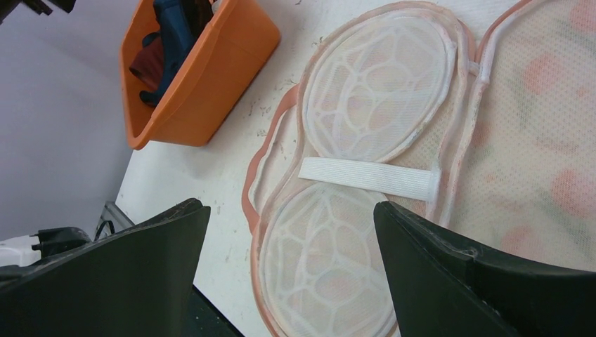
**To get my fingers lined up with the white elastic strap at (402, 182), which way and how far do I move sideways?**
right 85 millimeters

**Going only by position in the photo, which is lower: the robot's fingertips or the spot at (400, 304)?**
the spot at (400, 304)

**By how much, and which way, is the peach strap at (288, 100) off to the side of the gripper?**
left 5 millimeters

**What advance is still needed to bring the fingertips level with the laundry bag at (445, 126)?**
~85 millimeters

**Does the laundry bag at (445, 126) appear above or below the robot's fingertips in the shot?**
above

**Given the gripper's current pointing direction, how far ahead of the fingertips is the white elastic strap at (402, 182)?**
~60 millimeters

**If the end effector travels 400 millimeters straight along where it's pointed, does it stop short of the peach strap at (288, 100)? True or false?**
false

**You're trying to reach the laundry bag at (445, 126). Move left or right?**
right

